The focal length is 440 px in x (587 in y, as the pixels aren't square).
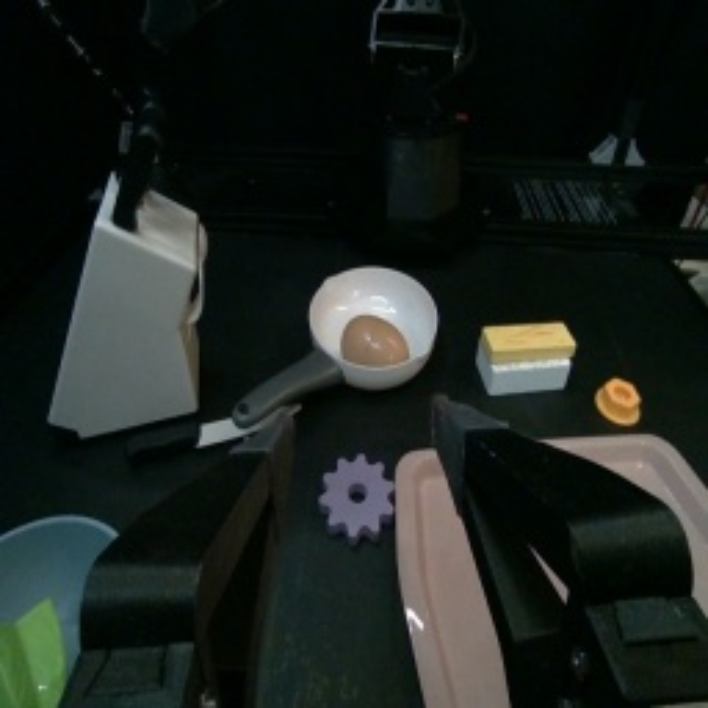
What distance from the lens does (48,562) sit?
0.831ft

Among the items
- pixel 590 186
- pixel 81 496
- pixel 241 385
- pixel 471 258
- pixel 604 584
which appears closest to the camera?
pixel 604 584

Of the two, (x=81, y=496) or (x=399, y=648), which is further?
(x=81, y=496)

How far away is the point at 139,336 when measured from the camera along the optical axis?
33.5 centimetres

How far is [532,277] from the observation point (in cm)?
50.8

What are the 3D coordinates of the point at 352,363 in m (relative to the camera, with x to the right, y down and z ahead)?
(-0.002, 0.004, 0.377)

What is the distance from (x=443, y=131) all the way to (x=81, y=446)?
0.462m

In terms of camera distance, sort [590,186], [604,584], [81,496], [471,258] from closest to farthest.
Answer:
[604,584] → [81,496] → [471,258] → [590,186]

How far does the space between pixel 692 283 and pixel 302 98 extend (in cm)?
59.6

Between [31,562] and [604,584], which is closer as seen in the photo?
[604,584]

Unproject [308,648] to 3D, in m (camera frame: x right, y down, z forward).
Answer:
(-0.029, 0.133, 0.262)

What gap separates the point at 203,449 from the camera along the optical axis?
0.354 meters

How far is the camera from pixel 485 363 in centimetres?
39.8

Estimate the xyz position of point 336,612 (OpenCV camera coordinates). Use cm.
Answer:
(-1.2, 12.2, 27.5)

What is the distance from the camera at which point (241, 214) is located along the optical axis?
1.956ft

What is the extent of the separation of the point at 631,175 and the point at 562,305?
33.1 centimetres

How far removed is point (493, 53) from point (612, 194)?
0.247 m

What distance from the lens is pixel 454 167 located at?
1.827ft

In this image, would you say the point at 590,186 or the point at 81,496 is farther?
the point at 590,186

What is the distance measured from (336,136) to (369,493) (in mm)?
568

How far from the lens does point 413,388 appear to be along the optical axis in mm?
397

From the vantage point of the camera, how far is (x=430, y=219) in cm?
56.2
